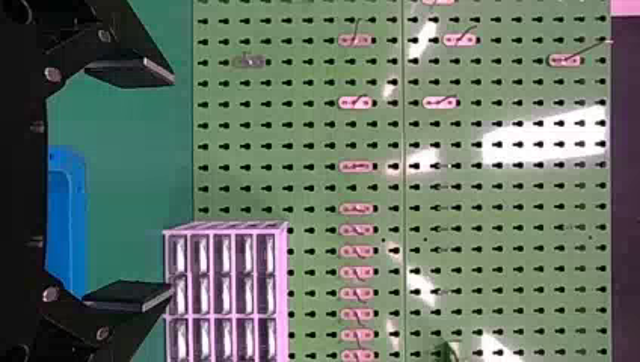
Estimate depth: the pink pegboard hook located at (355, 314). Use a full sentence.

The camera depth at the pink pegboard hook located at (355, 314) is 770 mm.

